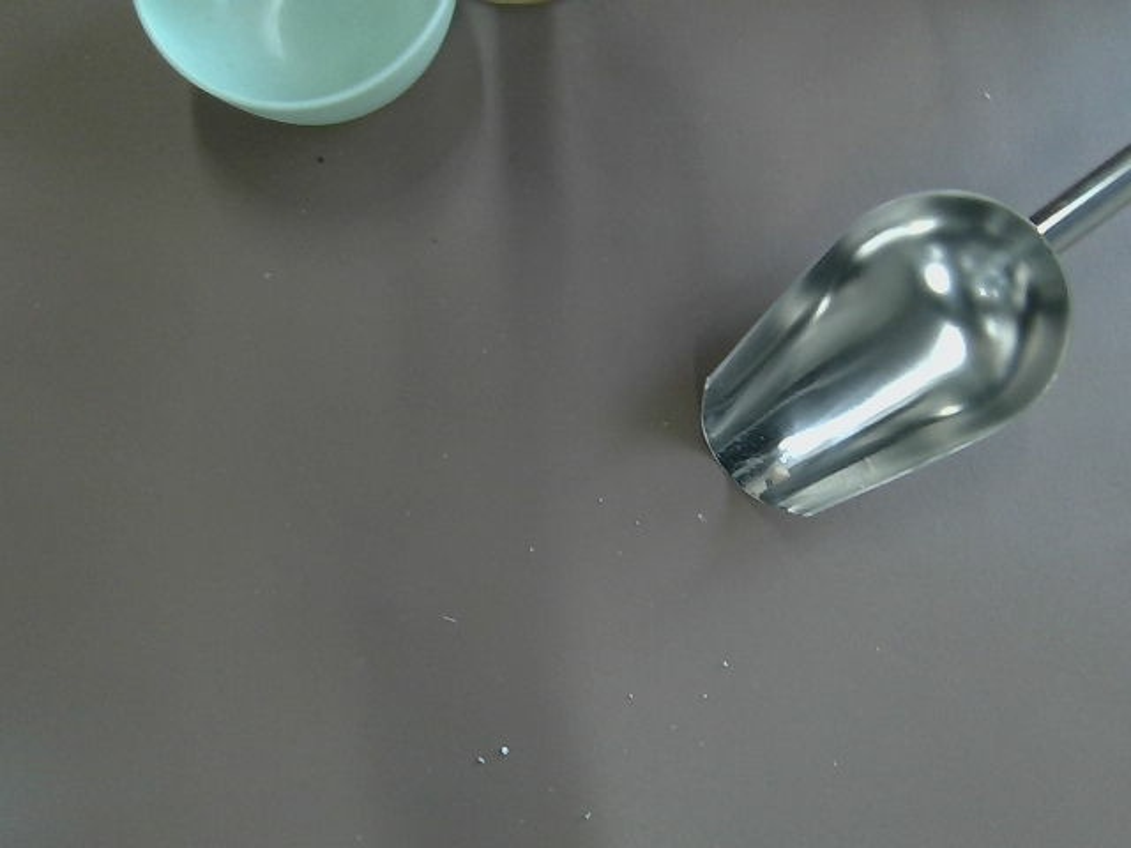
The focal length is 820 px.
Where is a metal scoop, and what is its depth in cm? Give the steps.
Position in the image: (893, 354)
Endpoints: (850, 228), (1024, 409)
Apparent size = √((1024 - 850)² + (409 - 228)²) = 251 px
Real size ≈ 9.7 cm
Depth = focal length × real size / apparent size = 820 × 9.7 / 251 = 31.7 cm
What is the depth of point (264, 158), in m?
0.38
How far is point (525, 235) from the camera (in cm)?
36.7
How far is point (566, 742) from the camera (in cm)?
35.1
